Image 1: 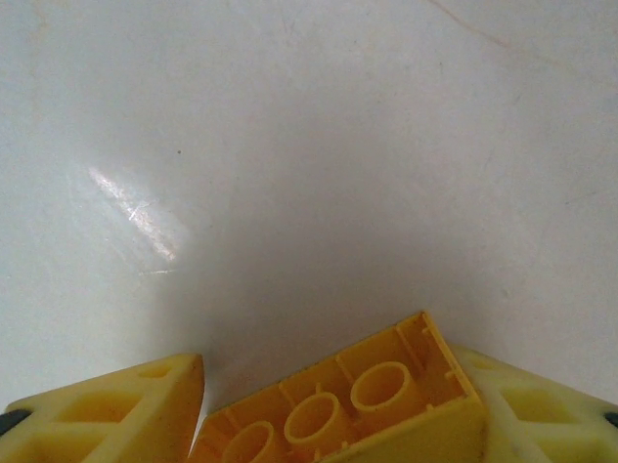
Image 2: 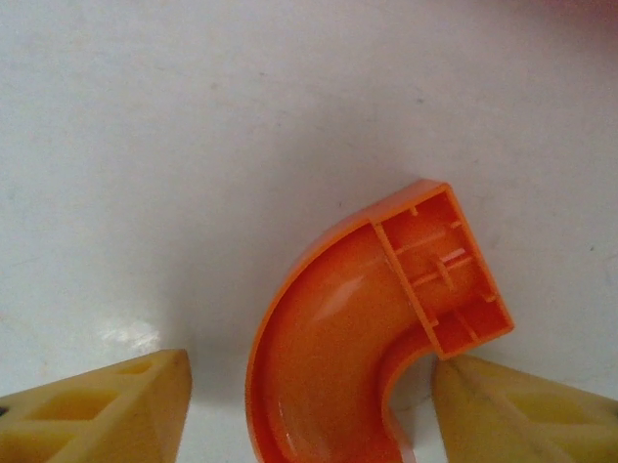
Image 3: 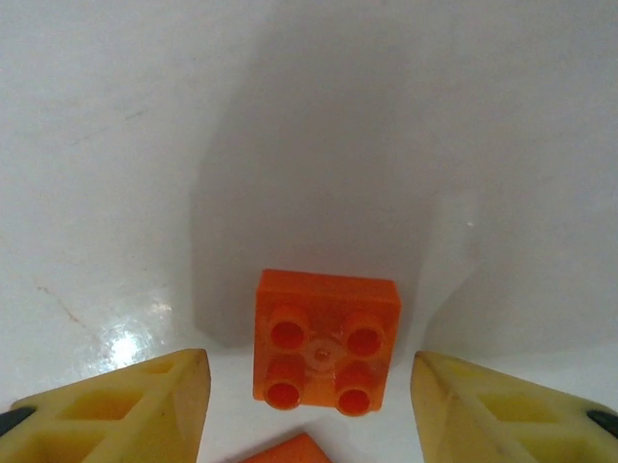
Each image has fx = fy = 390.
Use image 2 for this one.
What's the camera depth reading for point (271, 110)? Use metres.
0.086 m

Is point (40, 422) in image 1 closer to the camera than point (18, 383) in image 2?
yes

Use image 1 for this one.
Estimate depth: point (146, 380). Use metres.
0.075 m

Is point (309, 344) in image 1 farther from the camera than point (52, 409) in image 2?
yes

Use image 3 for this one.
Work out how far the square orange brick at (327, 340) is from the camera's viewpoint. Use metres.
0.085 m

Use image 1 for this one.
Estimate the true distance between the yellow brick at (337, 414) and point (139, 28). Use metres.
0.087 m

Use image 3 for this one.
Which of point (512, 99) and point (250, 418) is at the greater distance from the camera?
point (250, 418)

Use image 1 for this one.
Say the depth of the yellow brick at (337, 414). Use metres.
0.075 m

